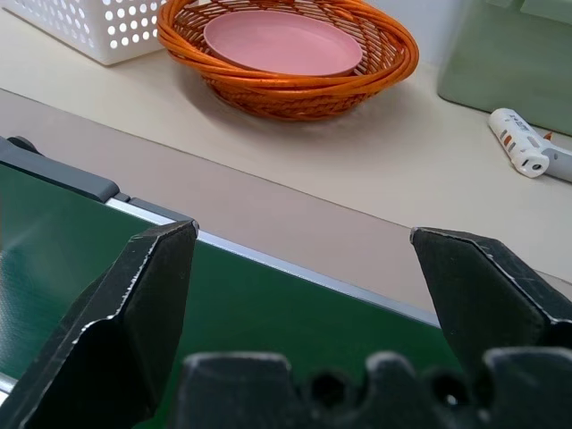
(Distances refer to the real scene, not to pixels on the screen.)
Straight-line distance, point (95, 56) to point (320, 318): 34.3 cm.
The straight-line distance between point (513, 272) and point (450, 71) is 36.9 cm.
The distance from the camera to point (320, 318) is 12.9 cm.
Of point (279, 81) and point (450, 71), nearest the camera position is point (279, 81).
